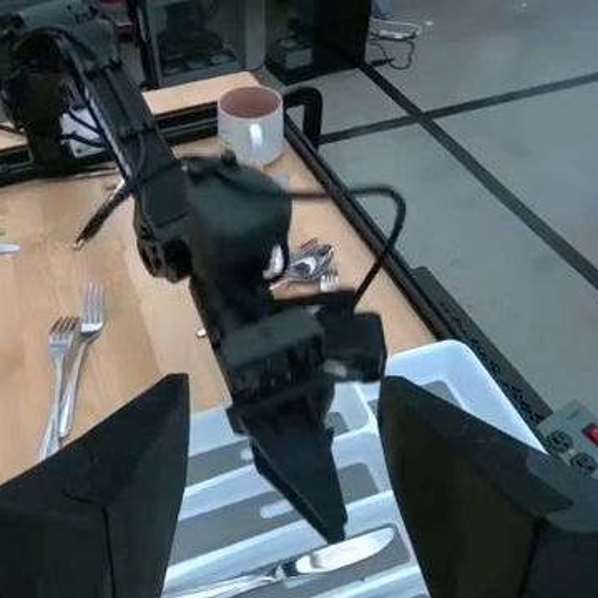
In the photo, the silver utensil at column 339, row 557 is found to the right of the gripper.
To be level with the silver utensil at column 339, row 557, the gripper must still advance 25 cm.
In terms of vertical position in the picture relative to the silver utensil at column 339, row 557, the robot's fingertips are further up.
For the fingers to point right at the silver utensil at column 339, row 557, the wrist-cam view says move down.
